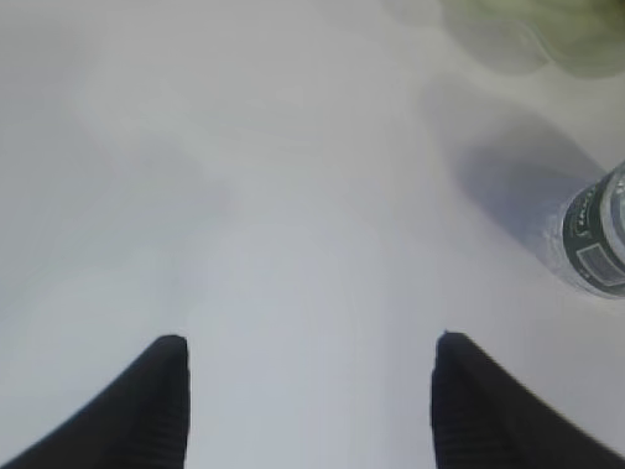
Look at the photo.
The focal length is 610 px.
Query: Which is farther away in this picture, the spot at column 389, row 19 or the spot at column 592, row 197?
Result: spot at column 389, row 19
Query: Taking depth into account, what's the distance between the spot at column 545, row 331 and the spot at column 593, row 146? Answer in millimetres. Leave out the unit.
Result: 106
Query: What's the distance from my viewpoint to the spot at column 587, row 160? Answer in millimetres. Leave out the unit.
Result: 343
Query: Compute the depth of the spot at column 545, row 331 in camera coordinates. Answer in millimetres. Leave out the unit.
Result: 331
